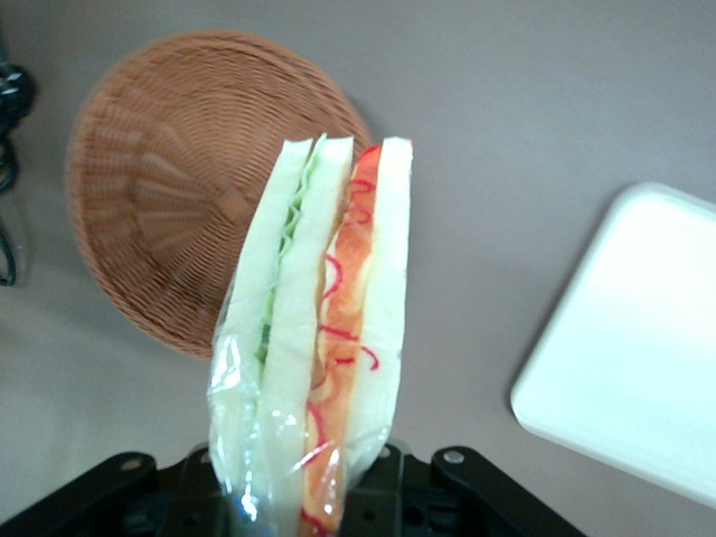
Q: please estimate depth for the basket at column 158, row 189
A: 42.6 cm
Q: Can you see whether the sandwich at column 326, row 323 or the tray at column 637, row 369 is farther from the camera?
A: the tray
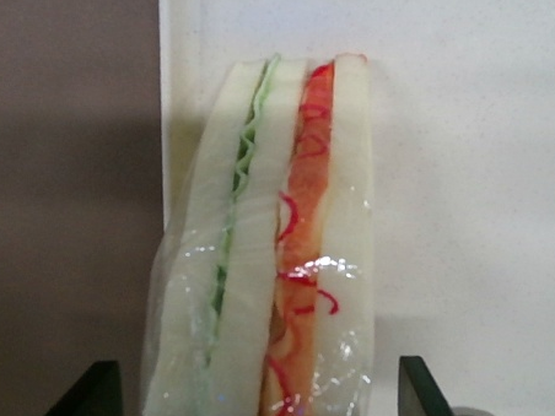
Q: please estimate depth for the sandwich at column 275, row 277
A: 11.5 cm
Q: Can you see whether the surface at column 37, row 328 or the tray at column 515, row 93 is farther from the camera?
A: the surface at column 37, row 328
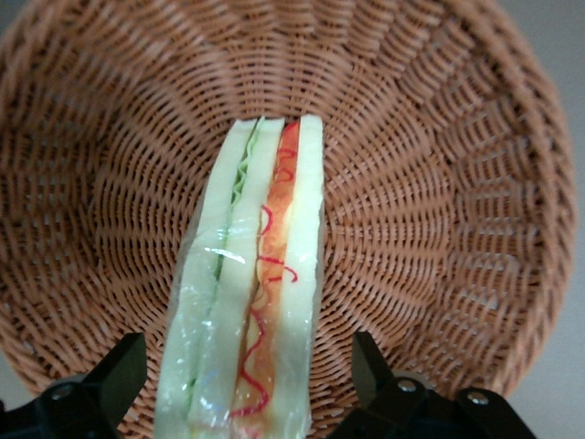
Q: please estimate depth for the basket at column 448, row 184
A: 20.4 cm
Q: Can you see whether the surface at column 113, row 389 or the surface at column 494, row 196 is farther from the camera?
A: the surface at column 494, row 196
